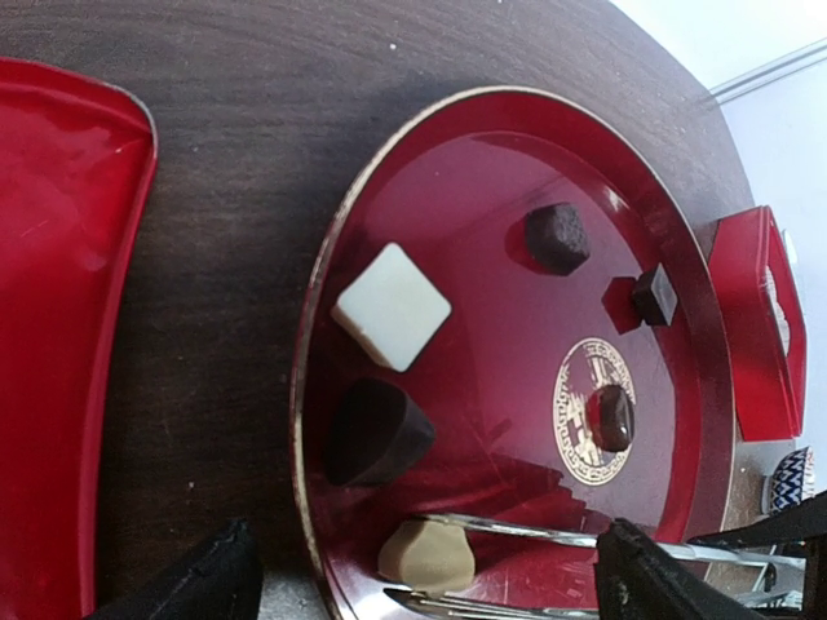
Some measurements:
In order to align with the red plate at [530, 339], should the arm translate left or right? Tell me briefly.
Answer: I'd say right.
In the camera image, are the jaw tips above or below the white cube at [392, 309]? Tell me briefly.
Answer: The jaw tips appear below the white cube at [392, 309] in the camera image.
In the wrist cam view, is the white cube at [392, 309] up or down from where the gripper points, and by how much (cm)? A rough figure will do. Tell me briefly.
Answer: Target offset 4 centimeters up.
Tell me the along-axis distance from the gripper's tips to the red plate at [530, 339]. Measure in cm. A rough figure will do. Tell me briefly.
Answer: 9 centimeters.
